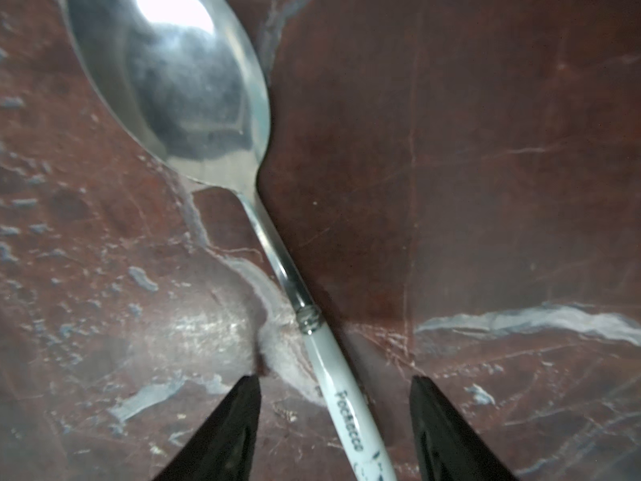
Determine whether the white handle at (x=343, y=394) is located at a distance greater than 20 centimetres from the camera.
no

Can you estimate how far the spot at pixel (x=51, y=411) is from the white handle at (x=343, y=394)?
The distance from the white handle at (x=343, y=394) to the spot at pixel (x=51, y=411) is 11.3 centimetres.

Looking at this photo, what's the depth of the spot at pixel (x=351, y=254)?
From the viewpoint of this photo, the spot at pixel (x=351, y=254) is 8.8 centimetres away.

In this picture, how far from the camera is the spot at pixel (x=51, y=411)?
The spot at pixel (x=51, y=411) sits 11.0 centimetres from the camera.

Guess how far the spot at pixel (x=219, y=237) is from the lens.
From where the picture was taken, the spot at pixel (x=219, y=237) is about 8.6 centimetres away.

